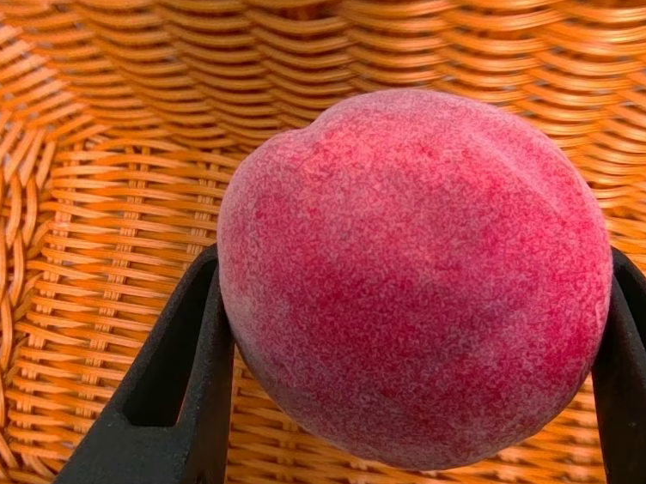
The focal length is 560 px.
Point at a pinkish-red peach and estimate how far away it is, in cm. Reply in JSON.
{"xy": [414, 248], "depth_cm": 8.2}
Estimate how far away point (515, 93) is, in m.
0.148
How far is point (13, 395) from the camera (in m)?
0.190
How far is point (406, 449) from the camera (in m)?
0.093
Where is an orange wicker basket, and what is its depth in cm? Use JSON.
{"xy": [44, 102], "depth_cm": 18.3}
